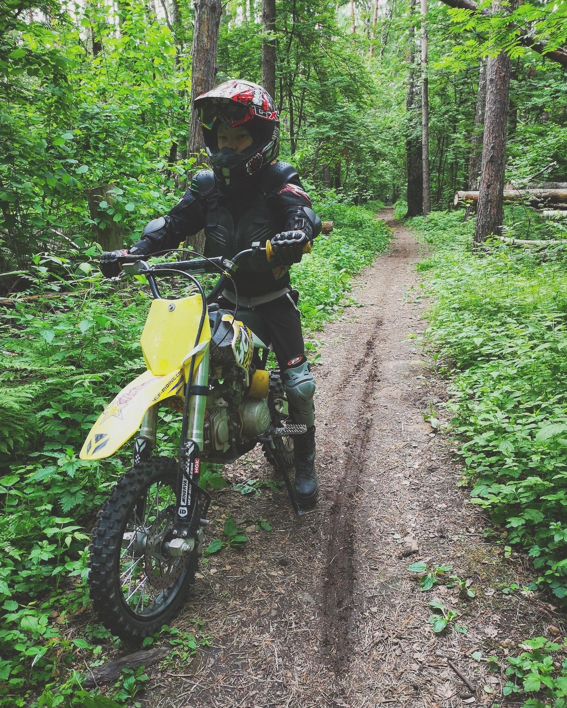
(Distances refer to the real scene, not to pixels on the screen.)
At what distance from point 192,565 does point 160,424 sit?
1618mm

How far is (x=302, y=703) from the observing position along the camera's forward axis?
203 centimetres

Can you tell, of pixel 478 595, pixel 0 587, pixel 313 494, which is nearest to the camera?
pixel 0 587

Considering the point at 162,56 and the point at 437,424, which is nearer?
the point at 437,424

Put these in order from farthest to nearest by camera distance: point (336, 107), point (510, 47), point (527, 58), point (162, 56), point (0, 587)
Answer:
point (336, 107)
point (527, 58)
point (162, 56)
point (510, 47)
point (0, 587)

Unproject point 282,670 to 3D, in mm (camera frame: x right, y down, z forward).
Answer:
(-5, 1598, 2177)

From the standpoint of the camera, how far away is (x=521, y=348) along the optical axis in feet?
14.2

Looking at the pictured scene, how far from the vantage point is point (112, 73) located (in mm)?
7000

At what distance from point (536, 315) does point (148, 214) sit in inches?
194

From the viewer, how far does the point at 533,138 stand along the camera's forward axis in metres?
11.8

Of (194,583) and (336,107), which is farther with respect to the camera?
(336,107)

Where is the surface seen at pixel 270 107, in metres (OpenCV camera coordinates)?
(-0.09, -1.61, 2.82)

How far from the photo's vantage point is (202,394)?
88.3 inches

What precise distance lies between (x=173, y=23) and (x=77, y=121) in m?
15.2

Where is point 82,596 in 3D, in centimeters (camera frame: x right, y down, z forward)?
(-112, 135, 239)

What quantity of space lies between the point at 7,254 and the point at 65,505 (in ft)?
12.1

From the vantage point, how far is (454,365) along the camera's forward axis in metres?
5.49

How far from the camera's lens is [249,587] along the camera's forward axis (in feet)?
8.76

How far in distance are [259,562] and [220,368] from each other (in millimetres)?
1369

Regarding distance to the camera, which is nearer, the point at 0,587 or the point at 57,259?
the point at 0,587

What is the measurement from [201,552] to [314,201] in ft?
49.9

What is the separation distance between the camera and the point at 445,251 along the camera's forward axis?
12.5 meters

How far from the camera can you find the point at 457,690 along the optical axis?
80.1 inches
